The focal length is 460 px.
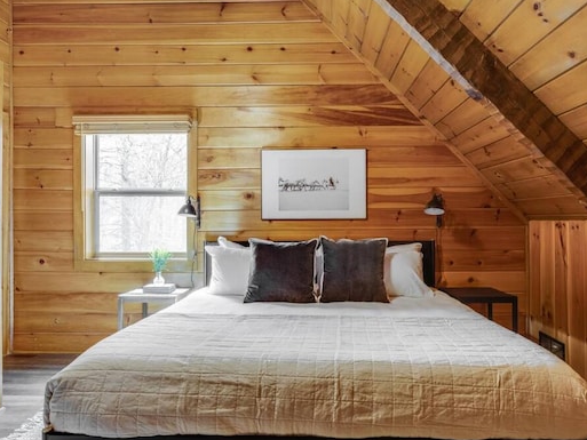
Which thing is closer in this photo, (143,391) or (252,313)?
(143,391)

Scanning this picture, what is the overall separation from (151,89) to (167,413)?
2803mm

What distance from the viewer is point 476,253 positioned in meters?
3.59

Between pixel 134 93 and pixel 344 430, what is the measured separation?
3.12m

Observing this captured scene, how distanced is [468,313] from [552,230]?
129 cm

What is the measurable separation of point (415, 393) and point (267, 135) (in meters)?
2.52

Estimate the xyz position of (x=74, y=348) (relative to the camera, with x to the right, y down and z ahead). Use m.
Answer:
(-1.74, 1.02, 3.73)

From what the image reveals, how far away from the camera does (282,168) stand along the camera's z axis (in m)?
3.65

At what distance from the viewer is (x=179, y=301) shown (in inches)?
121

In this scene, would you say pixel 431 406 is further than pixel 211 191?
No

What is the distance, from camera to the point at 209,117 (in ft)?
12.1

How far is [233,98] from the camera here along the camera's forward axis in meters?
3.67

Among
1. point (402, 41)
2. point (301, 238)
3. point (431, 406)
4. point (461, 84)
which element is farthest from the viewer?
point (301, 238)

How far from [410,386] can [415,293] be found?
58.6 inches

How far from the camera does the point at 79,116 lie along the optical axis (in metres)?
3.69

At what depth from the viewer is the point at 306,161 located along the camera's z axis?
143 inches

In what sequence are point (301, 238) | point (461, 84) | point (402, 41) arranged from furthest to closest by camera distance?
point (301, 238)
point (402, 41)
point (461, 84)

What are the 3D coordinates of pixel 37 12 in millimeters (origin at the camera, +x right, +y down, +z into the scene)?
(-2043, -1661, 3769)

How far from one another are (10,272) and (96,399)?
264cm

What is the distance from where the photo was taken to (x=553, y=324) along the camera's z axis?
328 cm

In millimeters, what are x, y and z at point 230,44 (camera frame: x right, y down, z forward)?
(-494, -1387, 3671)

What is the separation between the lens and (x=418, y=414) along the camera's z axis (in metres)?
1.55

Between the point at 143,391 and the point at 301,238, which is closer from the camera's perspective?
the point at 143,391
